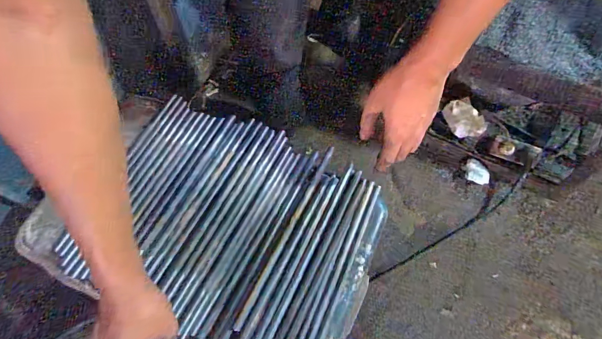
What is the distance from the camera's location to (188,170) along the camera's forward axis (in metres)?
0.543

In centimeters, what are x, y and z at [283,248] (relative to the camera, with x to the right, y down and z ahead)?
(-2.5, 11.1, 49.8)

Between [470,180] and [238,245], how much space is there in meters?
0.658

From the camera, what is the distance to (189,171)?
21.22 inches

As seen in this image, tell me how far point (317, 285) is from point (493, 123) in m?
0.724

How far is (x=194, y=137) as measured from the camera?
1.863 feet

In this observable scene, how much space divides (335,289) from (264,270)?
0.328 ft

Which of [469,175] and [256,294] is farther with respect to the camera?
[469,175]

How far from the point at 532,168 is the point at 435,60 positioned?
26.42 inches

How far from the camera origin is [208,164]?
1.768ft

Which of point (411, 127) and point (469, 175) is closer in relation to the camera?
point (411, 127)

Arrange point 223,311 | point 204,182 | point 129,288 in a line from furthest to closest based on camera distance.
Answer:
point 204,182
point 223,311
point 129,288

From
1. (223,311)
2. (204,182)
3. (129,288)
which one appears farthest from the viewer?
(204,182)

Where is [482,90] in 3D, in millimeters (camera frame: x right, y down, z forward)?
(477, -207, 932)

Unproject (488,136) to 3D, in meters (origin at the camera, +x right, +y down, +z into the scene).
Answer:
(0.492, -0.088, 0.935)

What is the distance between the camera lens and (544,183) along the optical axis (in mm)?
831

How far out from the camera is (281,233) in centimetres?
50.9

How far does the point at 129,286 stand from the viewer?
0.329 metres

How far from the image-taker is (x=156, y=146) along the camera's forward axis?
0.561 m

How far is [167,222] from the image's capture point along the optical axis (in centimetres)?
50.4

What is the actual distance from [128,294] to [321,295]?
0.799ft

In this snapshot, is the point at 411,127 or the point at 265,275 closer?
the point at 411,127

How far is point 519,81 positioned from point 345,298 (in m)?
0.666
